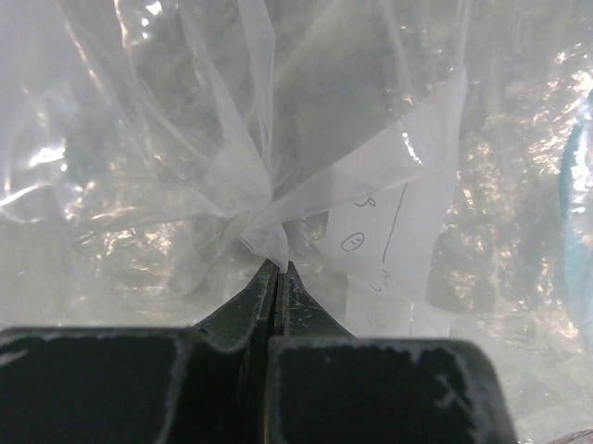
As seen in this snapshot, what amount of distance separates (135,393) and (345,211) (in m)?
0.14

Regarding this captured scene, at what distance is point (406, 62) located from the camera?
5.52 inches

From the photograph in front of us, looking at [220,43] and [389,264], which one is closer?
[220,43]

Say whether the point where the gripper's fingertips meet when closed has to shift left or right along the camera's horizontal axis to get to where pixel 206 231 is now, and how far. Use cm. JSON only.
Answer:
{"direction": "left", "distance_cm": 3.9}

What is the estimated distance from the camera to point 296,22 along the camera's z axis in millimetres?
125

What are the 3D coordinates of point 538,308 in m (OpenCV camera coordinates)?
(0.146, 0.050, 0.215)

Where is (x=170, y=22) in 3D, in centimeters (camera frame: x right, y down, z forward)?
(-4.1, -6.6, 11.7)

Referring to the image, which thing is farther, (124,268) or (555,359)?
(555,359)

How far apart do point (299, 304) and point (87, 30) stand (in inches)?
4.17

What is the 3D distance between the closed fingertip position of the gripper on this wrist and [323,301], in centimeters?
3.5

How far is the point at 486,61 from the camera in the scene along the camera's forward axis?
0.15 m

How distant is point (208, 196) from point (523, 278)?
181mm

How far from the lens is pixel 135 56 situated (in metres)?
0.12

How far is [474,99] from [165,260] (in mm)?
149

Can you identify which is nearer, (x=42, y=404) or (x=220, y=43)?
(x=42, y=404)

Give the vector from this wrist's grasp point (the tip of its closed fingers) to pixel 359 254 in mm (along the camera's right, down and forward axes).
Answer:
(29, -4, 22)

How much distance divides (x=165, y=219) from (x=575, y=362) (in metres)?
0.27

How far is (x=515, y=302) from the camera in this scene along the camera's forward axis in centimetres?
21.0

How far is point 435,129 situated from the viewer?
0.15m

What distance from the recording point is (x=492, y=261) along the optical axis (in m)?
0.20

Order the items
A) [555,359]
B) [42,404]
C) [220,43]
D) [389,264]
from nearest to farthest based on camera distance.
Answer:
[42,404] → [220,43] → [389,264] → [555,359]

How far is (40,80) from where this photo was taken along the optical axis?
115 millimetres

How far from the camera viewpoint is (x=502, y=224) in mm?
187

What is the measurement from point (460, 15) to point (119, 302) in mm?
177

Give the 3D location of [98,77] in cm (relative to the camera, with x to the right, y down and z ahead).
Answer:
(-6.6, -4.9, 12.0)

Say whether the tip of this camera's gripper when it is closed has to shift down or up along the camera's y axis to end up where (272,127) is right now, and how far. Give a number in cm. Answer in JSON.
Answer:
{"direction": "up", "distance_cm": 5.8}

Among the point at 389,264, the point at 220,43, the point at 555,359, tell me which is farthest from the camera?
the point at 555,359
